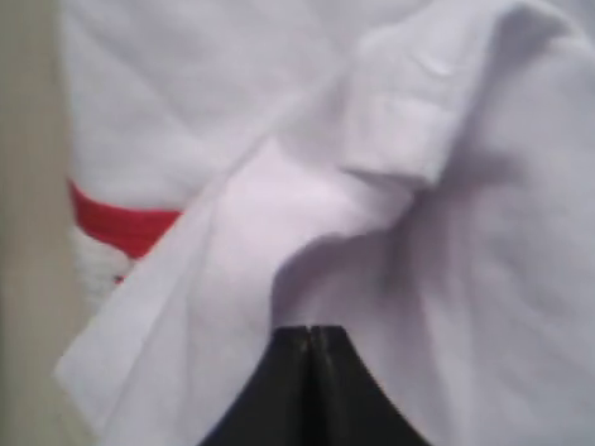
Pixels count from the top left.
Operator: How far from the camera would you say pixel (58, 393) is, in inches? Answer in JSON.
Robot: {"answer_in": 11.0}
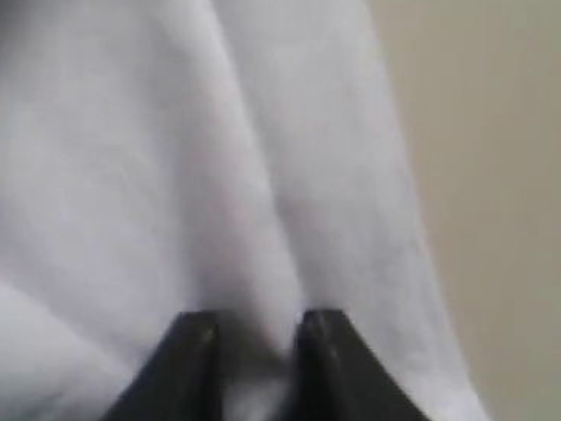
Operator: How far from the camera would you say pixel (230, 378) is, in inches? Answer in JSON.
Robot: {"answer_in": 5.0}
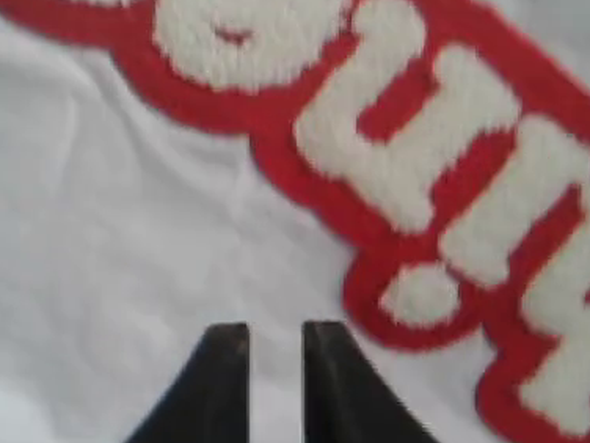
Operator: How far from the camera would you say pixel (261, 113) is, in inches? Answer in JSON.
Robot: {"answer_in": 7.6}
